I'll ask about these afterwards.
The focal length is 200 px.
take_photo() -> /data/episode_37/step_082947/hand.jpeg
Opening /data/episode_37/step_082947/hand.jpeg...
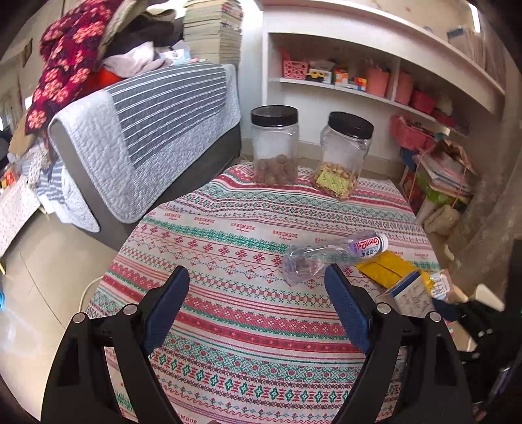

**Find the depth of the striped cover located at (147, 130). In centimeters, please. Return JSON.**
{"estimate_cm": 39.4}

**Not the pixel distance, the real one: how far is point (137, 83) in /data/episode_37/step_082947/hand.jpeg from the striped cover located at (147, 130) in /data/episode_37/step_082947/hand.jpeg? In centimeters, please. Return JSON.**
{"estimate_cm": 12.2}

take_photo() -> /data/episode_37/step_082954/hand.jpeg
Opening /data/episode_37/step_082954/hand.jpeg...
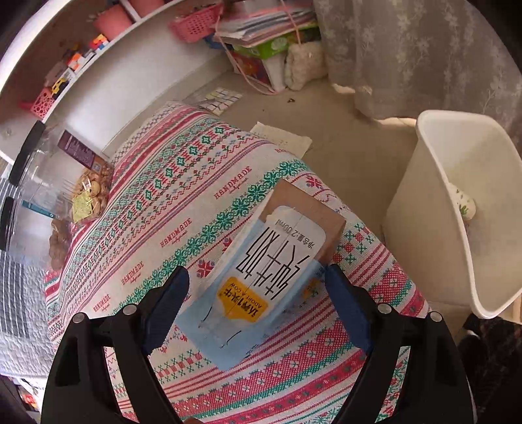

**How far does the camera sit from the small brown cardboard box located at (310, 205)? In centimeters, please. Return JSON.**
{"estimate_cm": 10.8}

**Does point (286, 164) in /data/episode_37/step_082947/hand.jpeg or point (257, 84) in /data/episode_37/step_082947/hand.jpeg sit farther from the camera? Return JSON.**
{"estimate": "point (257, 84) in /data/episode_37/step_082947/hand.jpeg"}

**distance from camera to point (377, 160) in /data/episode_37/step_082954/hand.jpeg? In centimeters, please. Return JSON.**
{"estimate_cm": 41.2}

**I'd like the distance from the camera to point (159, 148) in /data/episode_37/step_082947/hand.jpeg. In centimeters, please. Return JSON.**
{"estimate_cm": 45.7}

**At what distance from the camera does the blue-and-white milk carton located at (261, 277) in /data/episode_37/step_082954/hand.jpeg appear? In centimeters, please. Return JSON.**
{"estimate_cm": 10.5}

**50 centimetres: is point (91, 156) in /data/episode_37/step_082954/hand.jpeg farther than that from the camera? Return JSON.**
{"estimate": false}

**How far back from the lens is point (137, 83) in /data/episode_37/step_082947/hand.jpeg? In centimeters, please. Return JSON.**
{"estimate_cm": 31.6}

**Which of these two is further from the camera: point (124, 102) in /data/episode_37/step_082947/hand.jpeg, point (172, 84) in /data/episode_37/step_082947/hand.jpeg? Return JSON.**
{"estimate": "point (172, 84) in /data/episode_37/step_082947/hand.jpeg"}

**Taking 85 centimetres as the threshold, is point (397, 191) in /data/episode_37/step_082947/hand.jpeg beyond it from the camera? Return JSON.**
{"estimate": false}

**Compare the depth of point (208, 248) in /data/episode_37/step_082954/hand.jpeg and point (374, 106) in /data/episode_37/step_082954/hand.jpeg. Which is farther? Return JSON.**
{"estimate": "point (374, 106) in /data/episode_37/step_082954/hand.jpeg"}

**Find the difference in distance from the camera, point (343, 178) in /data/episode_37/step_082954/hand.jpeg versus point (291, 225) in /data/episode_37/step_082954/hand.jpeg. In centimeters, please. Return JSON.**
{"estimate_cm": 31.4}

